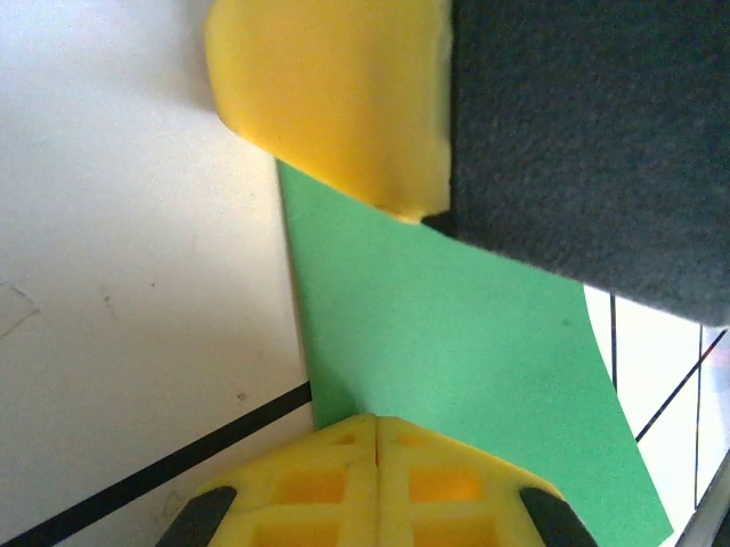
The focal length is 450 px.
Q: How far across, left or right, is the sheet at [456, 342] from the jaws?
A: The off-center distance of the sheet at [456, 342] from the gripper centerline is 2.1 cm to the right.
Q: gripper pushed 1 cm where it points... still short of the sheet at [456, 342]? Write 1 for yes and 0 for no.
A: 1
Q: Where is the sheet at [456, 342] vertically relative to where my hand is pointing, in the wrist camera image?
A: Seen from the wrist camera, the sheet at [456, 342] sits off the gripper axis vertically, at 1.0 cm up.
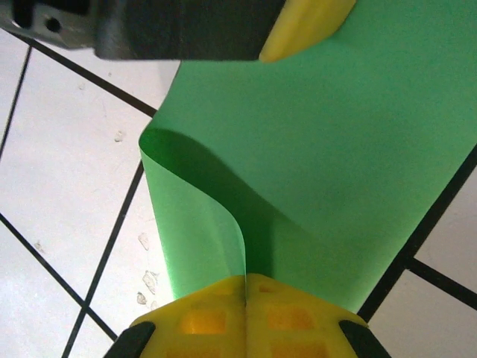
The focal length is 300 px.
Q: How far across, left or right, is the paper at [350, 149] from the jaws?
A: The off-center distance of the paper at [350, 149] from the gripper centerline is 3.2 cm to the right.
Q: Where is the paper at [350, 149] vertically relative to where my hand is pointing, in the wrist camera image?
A: Seen from the wrist camera, the paper at [350, 149] sits off the gripper axis vertically, at 4.1 cm up.
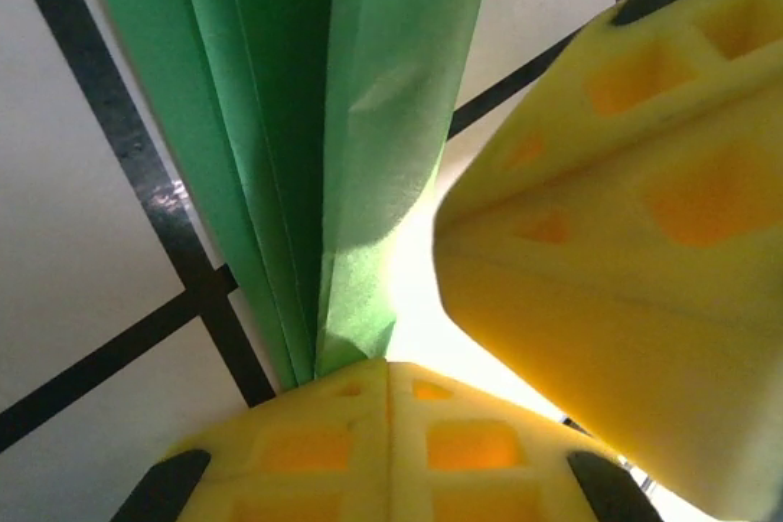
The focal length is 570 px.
Q: How far across, left or right, is the green layers at [330, 51] from the jaws?
A: The off-center distance of the green layers at [330, 51] from the gripper centerline is 0.6 cm to the left.
Q: Where is the green layers at [330, 51] vertically relative to where my hand is pointing, in the wrist camera image?
A: Seen from the wrist camera, the green layers at [330, 51] sits off the gripper axis vertically, at 5.8 cm up.
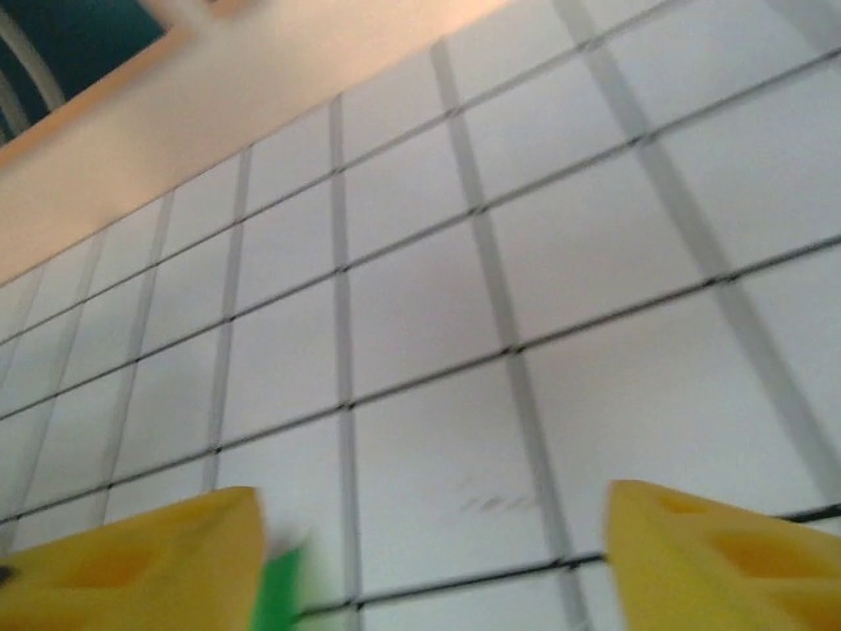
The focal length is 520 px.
Q: How far across, left or right, is the plane at [279, 592] from the jaws?
A: The off-center distance of the plane at [279, 592] from the gripper centerline is 7.3 cm to the left.
Q: Where is the plane at [279, 592] vertically relative to where my hand is pointing, in the wrist camera image?
A: Seen from the wrist camera, the plane at [279, 592] sits off the gripper axis vertically, at 16.5 cm down.
